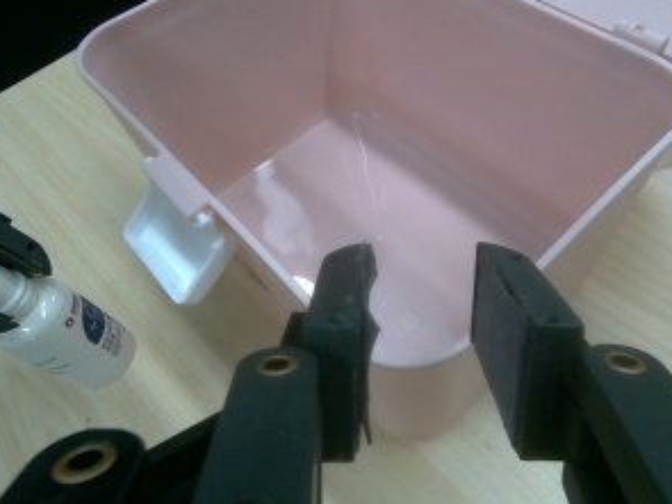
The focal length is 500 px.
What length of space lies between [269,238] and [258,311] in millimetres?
50

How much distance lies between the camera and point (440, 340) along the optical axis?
260mm

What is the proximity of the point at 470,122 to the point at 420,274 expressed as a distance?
0.302 feet

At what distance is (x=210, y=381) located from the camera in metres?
0.268

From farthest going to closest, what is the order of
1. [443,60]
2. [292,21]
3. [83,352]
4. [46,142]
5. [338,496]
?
[46,142]
[292,21]
[443,60]
[338,496]
[83,352]

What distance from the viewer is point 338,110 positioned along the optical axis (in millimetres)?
357

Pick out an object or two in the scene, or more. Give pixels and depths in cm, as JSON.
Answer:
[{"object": "bottle", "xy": [55, 320], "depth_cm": 18.9}]

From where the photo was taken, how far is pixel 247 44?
28.1 centimetres

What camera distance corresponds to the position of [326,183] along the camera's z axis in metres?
0.327

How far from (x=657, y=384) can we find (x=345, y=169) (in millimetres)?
282

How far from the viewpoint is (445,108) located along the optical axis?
28.8 centimetres

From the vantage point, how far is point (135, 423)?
0.264 m

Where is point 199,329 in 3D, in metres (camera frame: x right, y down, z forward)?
(-0.076, 0.043, 0.286)

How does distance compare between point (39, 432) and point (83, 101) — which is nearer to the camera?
point (39, 432)

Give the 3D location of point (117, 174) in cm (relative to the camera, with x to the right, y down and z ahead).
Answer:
(-15.3, -5.5, 36.1)

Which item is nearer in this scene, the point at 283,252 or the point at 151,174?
the point at 151,174

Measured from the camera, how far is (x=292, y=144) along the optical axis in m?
0.349

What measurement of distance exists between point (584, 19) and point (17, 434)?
33.2 centimetres
